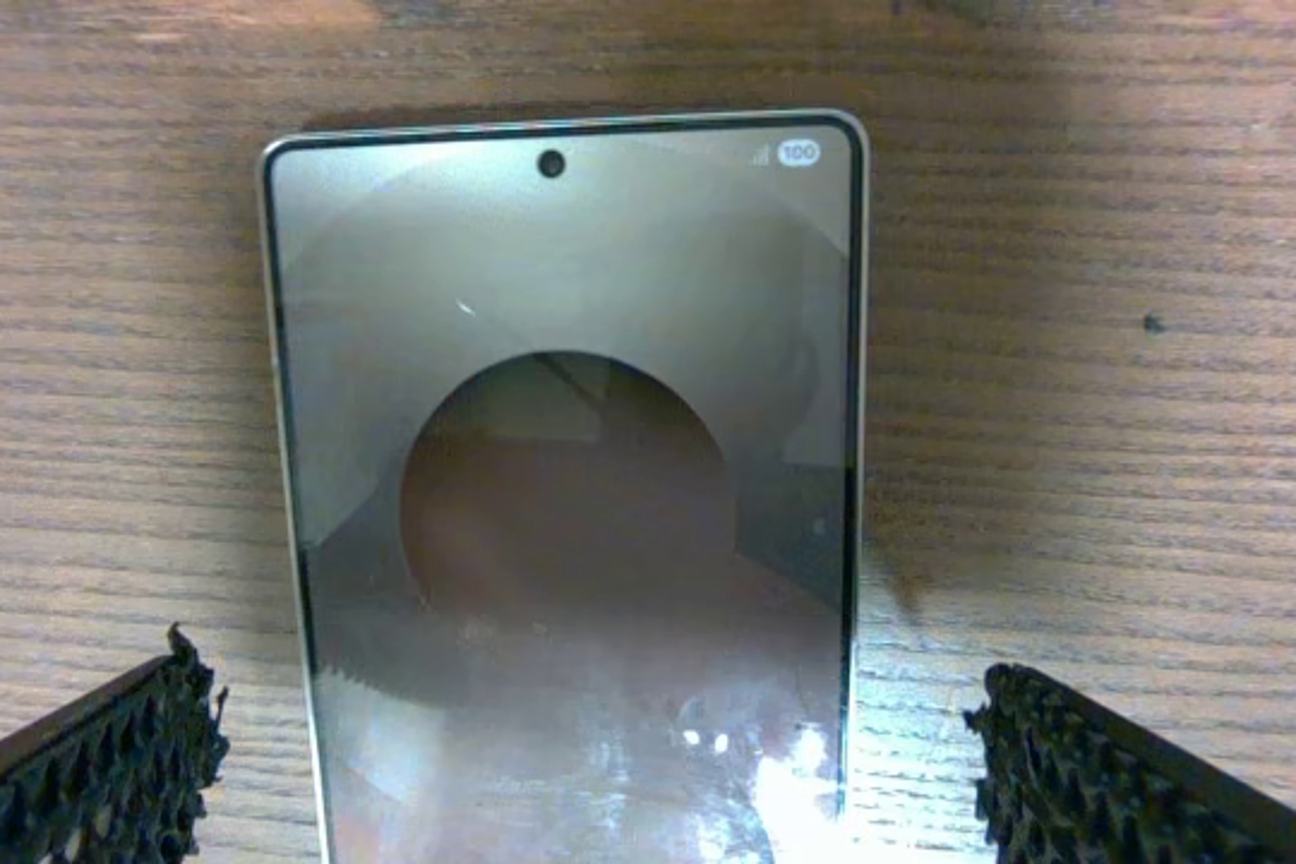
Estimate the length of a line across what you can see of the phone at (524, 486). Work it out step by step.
True size ≈ 7.7 cm
Edge pixels: (286, 486), (858, 486)
Apparent size = 858 - 286 = 572 px
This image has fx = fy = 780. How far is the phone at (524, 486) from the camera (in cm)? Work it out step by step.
Depth = focal length · true size / apparent size = 780 · 7.7 / 572 = 10.5 cm
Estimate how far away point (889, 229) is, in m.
0.106
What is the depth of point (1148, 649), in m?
0.113
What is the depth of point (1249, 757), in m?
0.114
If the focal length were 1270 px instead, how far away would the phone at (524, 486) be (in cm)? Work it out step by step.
Depth = focal length · true size / apparent size = 1270 · 7.7 / 572 = 17.1 cm
